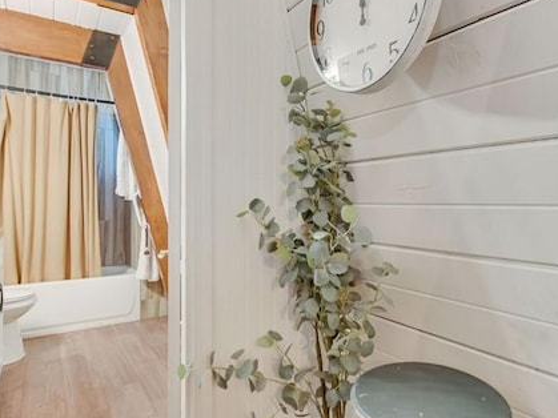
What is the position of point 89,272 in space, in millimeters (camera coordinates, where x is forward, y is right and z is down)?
(3608, -1668, 562)

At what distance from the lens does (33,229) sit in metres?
3.43

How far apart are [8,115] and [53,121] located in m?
0.31

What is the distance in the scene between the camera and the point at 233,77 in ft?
3.64

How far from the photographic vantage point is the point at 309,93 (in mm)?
1182

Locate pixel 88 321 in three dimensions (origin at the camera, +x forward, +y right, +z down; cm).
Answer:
(332, -154, 92)

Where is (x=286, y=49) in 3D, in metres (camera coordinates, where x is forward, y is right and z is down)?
(1.17, 0.03, -0.49)

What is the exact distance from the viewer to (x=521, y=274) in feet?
2.12

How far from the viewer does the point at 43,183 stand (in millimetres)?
3478

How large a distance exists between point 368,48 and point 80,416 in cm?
222

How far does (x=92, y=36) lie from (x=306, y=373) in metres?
2.70

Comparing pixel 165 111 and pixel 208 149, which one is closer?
pixel 208 149

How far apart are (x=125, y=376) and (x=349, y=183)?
211 centimetres

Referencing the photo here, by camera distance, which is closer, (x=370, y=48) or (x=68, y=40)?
(x=370, y=48)

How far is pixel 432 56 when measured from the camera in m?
0.76

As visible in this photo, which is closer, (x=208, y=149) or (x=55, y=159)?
(x=208, y=149)

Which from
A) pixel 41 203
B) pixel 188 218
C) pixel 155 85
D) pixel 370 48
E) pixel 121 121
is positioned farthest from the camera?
pixel 41 203

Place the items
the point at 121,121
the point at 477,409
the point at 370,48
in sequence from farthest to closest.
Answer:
the point at 121,121
the point at 370,48
the point at 477,409

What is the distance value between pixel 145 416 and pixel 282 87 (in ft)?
5.92

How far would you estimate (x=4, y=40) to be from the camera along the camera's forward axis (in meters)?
2.62

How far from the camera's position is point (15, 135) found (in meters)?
3.37

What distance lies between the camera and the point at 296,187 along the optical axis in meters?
1.03

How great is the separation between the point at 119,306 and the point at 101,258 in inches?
24.0
